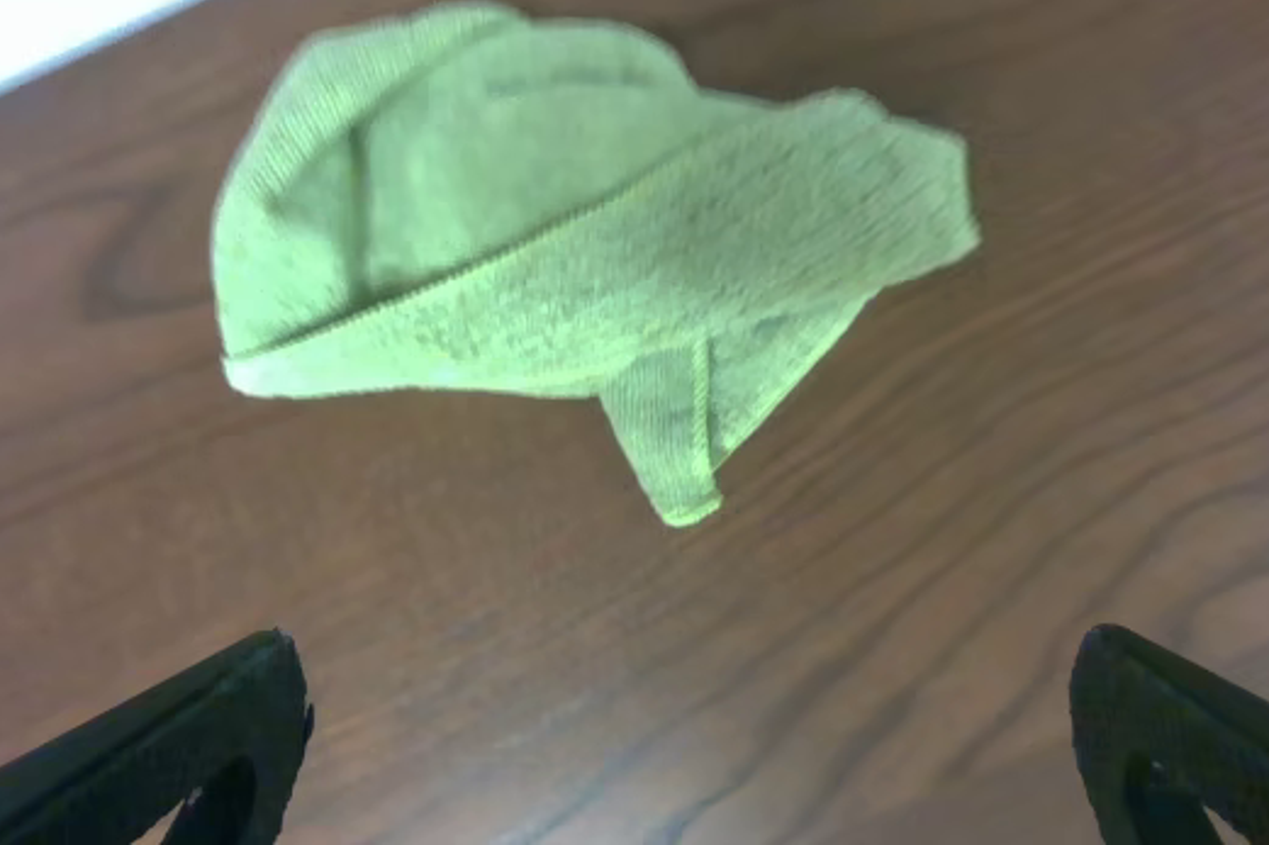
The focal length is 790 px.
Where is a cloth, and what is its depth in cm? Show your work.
Pixel: (527, 222)
Edge pixels: (241, 146), (841, 332)
Span in pixels = sqrt((841 - 241)^2 + (332 - 146)^2) = 628 px
Actual span: about 19.2 cm
Distance = focal length * actual span / span in pixels = 790 * 19.2 / 628 = 24.2 cm
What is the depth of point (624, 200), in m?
0.22
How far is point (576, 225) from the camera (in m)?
0.23
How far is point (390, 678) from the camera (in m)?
0.24
